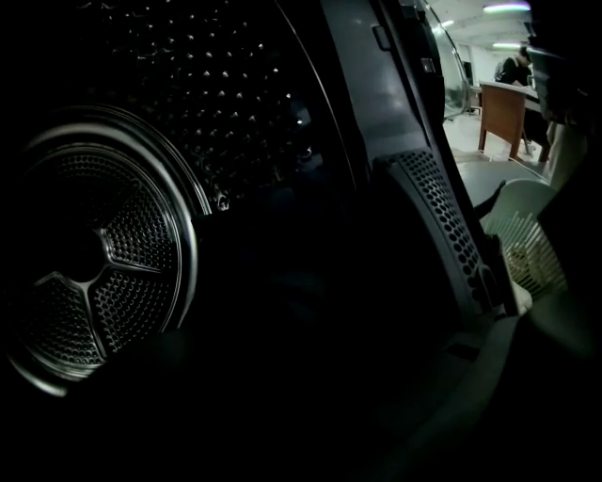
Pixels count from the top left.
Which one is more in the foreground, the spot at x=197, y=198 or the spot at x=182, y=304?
The spot at x=182, y=304.
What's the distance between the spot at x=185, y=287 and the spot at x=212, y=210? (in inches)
7.7 inches.
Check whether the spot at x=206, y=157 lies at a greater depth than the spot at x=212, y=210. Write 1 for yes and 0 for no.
0
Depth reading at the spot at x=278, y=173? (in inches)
9.9 inches.
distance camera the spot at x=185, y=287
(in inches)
10.0 inches.
